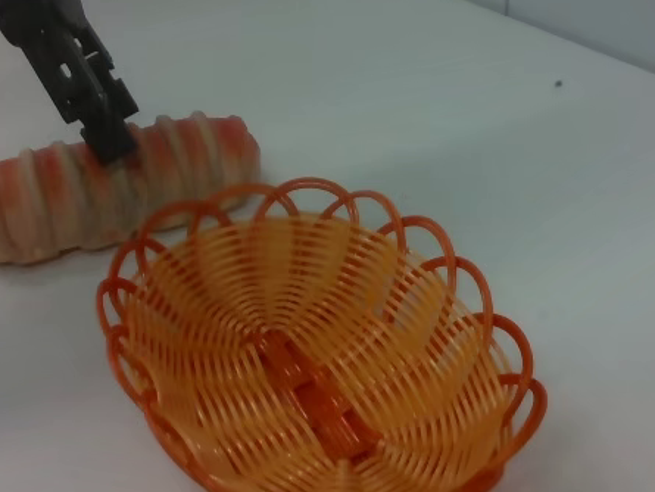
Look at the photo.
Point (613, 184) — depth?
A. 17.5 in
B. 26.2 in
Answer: A
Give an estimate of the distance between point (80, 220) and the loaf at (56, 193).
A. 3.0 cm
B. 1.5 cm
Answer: B
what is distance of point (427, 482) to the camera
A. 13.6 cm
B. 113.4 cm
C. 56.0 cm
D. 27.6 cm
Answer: D
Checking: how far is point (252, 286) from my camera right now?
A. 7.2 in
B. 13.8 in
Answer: B
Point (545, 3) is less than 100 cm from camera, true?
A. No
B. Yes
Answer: B
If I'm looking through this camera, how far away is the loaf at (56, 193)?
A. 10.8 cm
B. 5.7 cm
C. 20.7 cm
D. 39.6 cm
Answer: D
